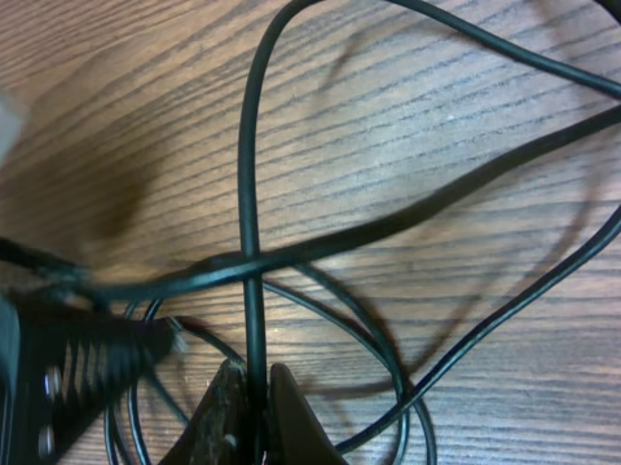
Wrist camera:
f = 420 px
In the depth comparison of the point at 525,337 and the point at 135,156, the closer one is the point at 525,337.
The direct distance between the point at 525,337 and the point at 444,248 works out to 46 mm.
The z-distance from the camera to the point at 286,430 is 63 mm.
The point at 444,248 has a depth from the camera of 180 mm.
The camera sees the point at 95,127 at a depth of 222 mm.
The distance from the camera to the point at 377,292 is 188 mm.
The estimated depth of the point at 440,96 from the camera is 178 mm.
